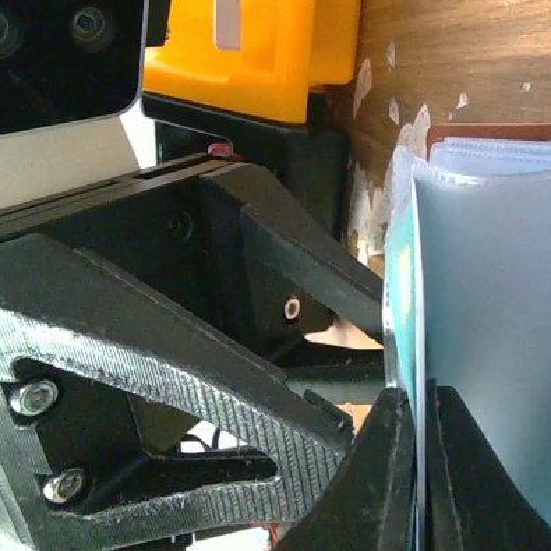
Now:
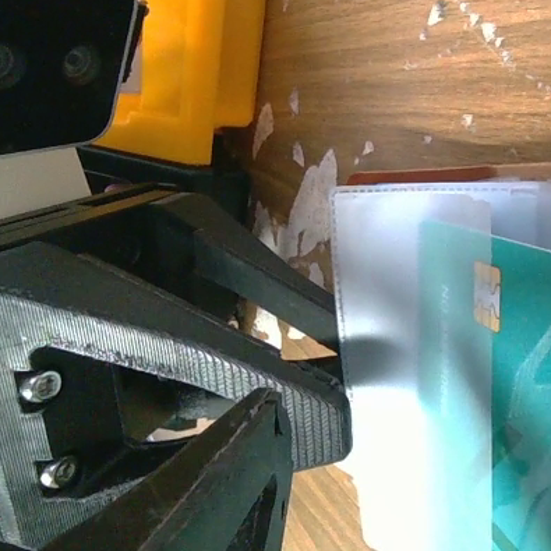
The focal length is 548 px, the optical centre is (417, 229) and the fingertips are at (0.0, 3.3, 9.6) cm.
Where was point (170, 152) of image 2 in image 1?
[267, 110]
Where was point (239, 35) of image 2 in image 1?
out of view
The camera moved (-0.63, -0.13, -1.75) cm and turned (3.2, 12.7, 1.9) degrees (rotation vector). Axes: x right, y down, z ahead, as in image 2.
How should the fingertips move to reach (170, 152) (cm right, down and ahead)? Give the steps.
Match in image 1: (267, 110)
Lens distortion: small
Corrected for the turn = (267, 110) rotated by (-3.2, -12.7, -1.9) degrees = (124, 140)
Parallax in x = 124 - 170 = -46 px
Pixels from centre = 124 - 417 = -293 px
Depth = (focal length · move right - pixels from centre · move ahead) / parallax = (548 · (-0.63) - (-293) · (-1.75)) / (-46) = (-345.24 - 512.75) / (-46) = -857.99 / (-46) = 18.7 cm
Right of the camera = (x - centre x) · depth / focal length = (170 - 417) · 18.7 / 548 = -8.4 cm
Down from the camera = (y - centre y) · depth / focal length = (152 - 229) · 18.7 / 548 = -2.6 cm
Offset = (right, down, depth) - fingertips = (-8.4, -2.6, 18.7) - (0.0, 3.3, 9.6) = (-8.4, -5.9, 9.1) cm
Is that point where the fingertips would close? no
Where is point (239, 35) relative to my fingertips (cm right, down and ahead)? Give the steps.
Match in image 1: out of view, so can't triangulate
Estimated depth ≈ 20.2 cm
Right of the camera = (x - centre x) · depth / focal length = (239 - 417) · 20.2 / 548 = -6.6 cm
Down from the camera = (y - centre y) · depth / focal length = (35 - 229) · 20.2 / 548 = -7.2 cm
Offset = (right, down, depth) - fingertips = (-6.6, -7.2, 20.2) - (0.0, 3.3, 9.6) = (-6.6, -10.5, 10.6) cm
Is that point where the fingertips would close? no
